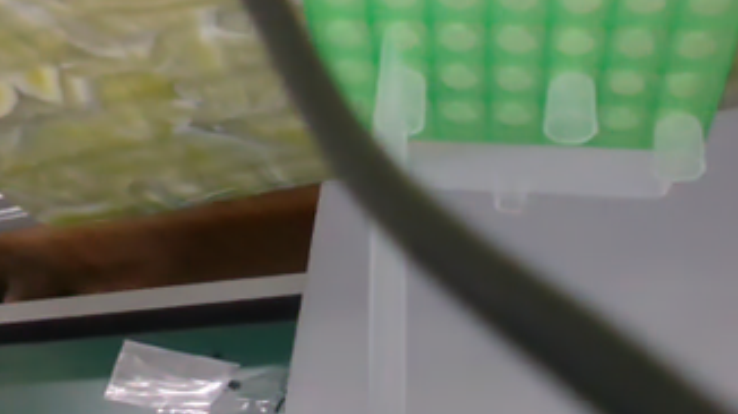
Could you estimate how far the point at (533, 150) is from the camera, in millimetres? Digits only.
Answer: 337
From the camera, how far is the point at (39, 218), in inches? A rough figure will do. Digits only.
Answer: 27
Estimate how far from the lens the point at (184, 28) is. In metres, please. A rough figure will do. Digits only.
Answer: 0.51
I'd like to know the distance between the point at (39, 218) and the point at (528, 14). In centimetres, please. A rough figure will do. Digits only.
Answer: 50
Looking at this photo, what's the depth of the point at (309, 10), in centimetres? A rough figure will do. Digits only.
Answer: 29
